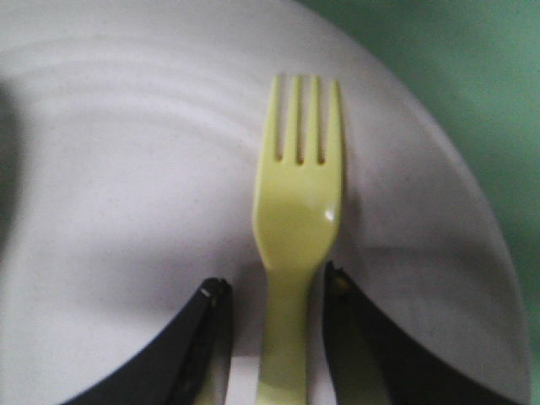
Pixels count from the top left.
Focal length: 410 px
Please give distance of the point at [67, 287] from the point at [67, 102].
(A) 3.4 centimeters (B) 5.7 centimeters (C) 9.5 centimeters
B
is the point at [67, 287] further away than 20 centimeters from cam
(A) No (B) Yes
A
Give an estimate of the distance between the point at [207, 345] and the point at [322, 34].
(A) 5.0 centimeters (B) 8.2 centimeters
B
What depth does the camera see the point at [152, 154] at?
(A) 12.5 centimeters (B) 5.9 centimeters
A
